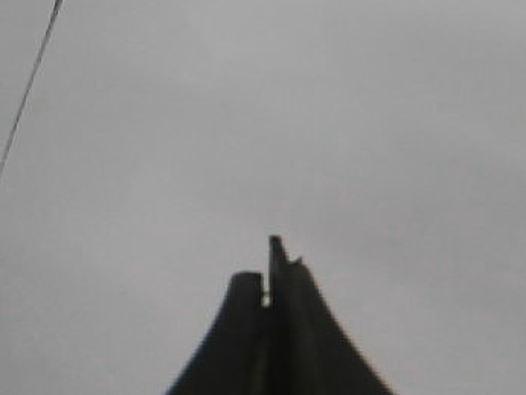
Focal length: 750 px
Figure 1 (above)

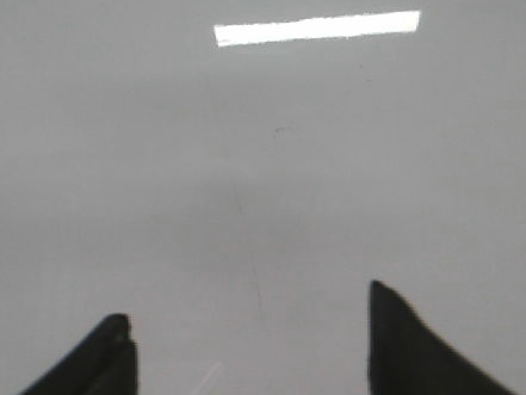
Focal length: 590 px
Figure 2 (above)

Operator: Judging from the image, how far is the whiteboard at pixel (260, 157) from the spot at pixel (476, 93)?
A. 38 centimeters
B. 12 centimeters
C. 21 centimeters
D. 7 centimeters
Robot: B
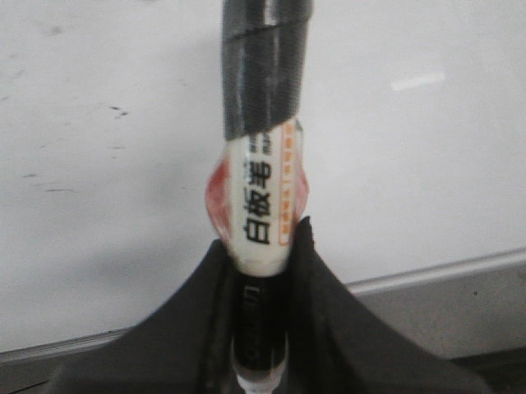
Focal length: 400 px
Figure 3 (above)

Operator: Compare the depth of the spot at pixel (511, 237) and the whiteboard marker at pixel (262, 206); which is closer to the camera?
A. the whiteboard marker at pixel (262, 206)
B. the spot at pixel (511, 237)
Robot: A
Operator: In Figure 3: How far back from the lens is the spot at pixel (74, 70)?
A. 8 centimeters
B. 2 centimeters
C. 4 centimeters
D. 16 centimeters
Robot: D
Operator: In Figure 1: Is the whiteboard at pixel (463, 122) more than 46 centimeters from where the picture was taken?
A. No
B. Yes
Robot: A
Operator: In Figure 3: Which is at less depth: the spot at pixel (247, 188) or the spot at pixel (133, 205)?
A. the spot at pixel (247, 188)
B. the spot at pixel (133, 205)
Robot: A
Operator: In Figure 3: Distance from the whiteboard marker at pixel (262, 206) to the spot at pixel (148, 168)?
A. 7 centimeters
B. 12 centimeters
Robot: B
